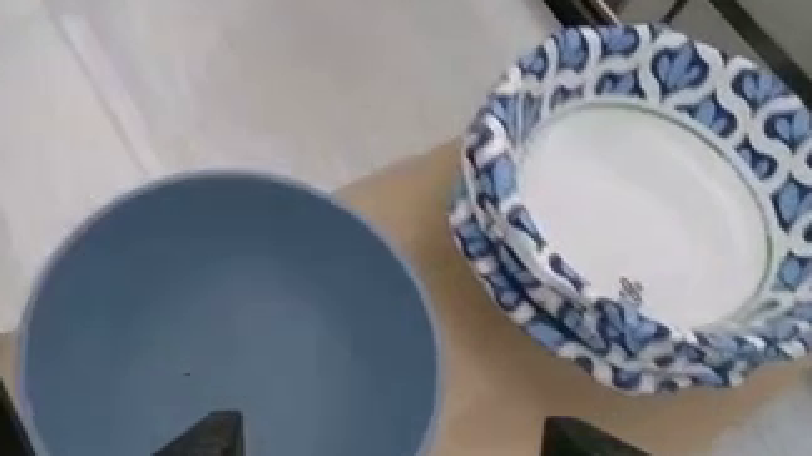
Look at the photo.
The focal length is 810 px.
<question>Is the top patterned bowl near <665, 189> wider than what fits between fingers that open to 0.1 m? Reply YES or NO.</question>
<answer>YES</answer>
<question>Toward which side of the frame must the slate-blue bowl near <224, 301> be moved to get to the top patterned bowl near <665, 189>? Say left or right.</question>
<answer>right</answer>
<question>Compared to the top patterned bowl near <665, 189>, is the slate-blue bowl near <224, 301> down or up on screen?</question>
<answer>down</answer>
